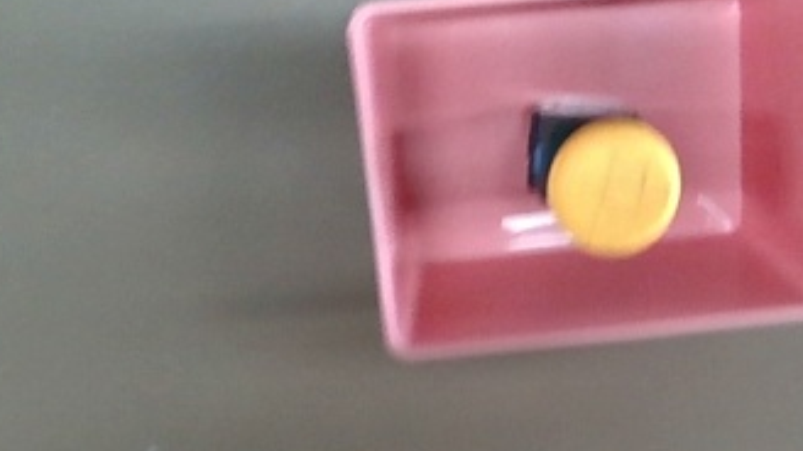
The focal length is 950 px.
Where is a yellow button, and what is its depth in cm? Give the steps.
Pixel: (615, 167)
Opposite edges: (613, 118), (613, 256)
Apparent size = 256 - 118 = 138 px
True size: about 4.0 cm
Depth = focal length * true size / apparent size = 950 * 4.0 / 138 = 27.5 cm
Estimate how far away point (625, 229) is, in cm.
27.8
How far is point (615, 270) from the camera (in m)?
0.349
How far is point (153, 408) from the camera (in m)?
0.369
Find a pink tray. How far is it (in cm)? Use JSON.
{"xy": [725, 60], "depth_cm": 34.8}
